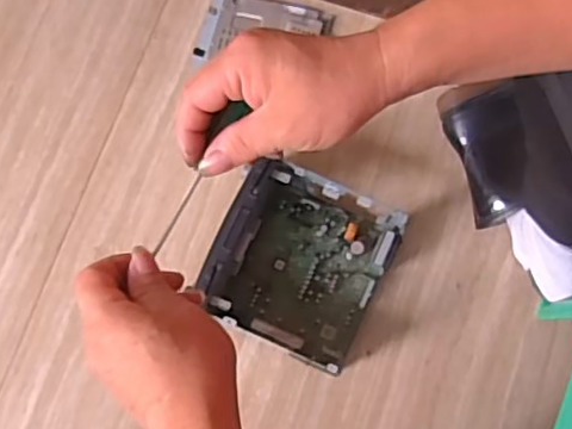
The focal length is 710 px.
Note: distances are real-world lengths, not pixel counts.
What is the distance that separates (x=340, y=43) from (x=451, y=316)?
0.493 meters

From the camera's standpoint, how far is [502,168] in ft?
2.529

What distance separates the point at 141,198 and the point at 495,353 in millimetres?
450

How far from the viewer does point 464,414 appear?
2.559 feet

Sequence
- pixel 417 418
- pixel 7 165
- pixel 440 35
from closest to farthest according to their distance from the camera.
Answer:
pixel 440 35
pixel 417 418
pixel 7 165

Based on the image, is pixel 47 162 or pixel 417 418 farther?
pixel 47 162

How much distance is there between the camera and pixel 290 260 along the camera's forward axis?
811 mm

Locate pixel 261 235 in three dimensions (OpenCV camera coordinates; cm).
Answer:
(-2.8, 2.4, 82.2)

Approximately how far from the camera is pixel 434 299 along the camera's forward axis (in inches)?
32.00

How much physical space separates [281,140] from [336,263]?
16.71 inches

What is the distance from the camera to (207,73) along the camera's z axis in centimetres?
39.6

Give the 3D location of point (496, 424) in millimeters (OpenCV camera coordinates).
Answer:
(233, 233, 777)

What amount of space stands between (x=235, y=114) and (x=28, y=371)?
0.534 meters

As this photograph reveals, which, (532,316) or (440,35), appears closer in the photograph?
(440,35)

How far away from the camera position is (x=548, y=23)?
1.281 ft

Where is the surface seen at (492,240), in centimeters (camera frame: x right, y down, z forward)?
(24.3, 3.0, 82.6)

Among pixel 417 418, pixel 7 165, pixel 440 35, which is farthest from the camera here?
pixel 7 165

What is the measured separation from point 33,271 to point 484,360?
1.744 ft

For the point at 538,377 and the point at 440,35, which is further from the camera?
the point at 538,377

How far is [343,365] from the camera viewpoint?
2.583 feet

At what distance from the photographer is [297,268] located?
0.805 meters

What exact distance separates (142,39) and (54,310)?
354 mm

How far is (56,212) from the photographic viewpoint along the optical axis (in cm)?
85.0
